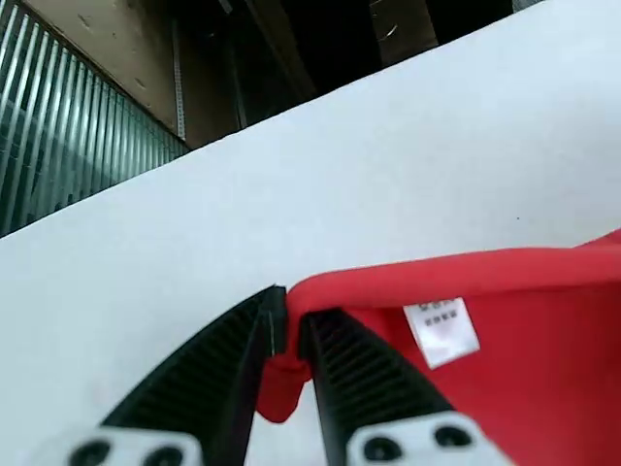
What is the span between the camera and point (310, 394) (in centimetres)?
22.8

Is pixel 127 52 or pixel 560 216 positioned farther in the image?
pixel 127 52

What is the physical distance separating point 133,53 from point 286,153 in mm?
1186

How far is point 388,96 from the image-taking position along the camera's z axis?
0.957 feet

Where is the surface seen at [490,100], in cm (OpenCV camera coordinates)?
(10.8, -8.0, 26.5)

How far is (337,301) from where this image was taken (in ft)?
0.42

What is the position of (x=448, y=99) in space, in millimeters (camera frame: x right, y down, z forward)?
(87, -83, 275)

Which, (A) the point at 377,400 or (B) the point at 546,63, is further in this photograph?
(B) the point at 546,63

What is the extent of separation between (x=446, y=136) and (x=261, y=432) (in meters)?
0.20

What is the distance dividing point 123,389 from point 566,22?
352mm

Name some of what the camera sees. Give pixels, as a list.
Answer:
- red shirt (505, 340)

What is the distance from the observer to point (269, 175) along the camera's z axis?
299mm

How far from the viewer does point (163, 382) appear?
0.09m

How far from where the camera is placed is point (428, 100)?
0.918ft

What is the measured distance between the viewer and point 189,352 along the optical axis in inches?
3.99

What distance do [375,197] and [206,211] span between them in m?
0.12

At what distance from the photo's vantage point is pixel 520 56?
0.27m

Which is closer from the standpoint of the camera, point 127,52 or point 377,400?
point 377,400
